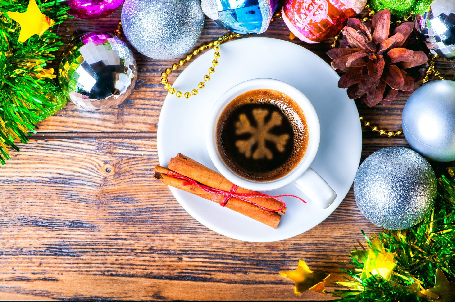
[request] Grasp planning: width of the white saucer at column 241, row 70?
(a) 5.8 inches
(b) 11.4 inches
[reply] a
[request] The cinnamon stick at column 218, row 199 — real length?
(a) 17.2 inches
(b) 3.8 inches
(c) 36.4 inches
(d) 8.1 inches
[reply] b
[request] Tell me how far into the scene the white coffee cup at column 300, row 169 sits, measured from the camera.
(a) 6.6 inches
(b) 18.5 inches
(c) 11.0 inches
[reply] c
